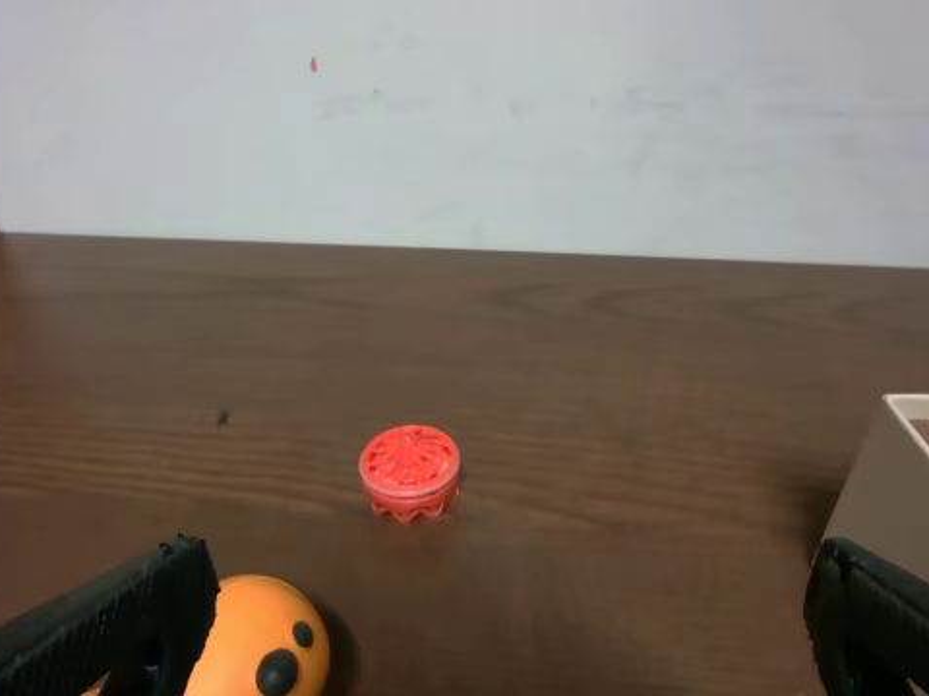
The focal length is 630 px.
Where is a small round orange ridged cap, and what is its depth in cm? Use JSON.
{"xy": [409, 457], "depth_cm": 32.6}
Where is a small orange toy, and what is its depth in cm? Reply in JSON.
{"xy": [268, 646], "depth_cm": 19.6}
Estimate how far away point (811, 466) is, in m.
0.362
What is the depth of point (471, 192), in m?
0.586
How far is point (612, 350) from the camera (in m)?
0.465
